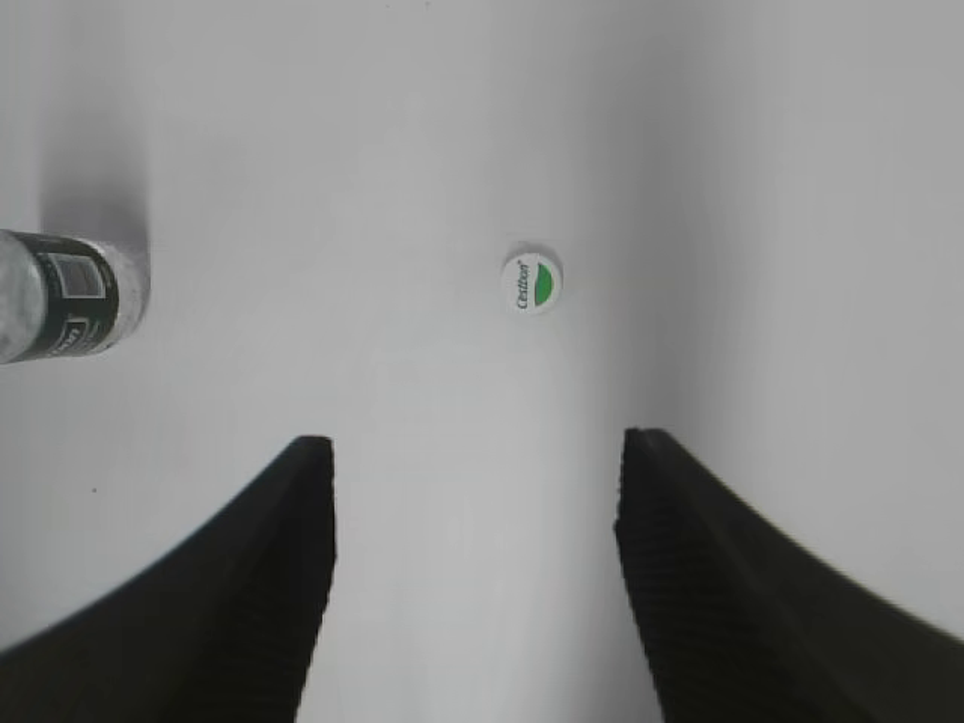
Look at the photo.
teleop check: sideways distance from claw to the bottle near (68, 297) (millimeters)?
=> Close to 177 millimetres to the left.
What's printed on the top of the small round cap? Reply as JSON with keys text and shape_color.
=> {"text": "Cestbon", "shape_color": "green"}
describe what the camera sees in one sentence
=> Two dark gripper fingers point over a pale grey surface with a small white and green Cestbon cap near the middle and part of a clear bottle with a dark green label at the left edge.
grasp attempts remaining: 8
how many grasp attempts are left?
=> 8 attempts
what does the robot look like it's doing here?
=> Probably reaching to pick up the cap
